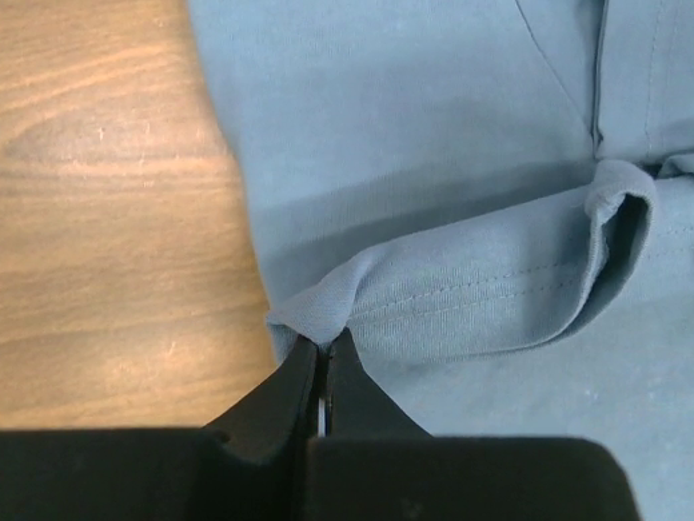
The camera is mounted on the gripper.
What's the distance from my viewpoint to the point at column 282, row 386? I'd say 99 mm.
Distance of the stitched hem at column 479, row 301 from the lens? Depth: 153 mm.
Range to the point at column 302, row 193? Its depth is about 176 mm.
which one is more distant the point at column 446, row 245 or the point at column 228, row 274 Looks like the point at column 228, row 274.
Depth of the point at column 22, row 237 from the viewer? Estimated at 177 mm.
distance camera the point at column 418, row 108 Somewhere near 176 mm.
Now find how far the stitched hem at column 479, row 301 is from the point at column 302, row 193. Best guess: 68 mm.
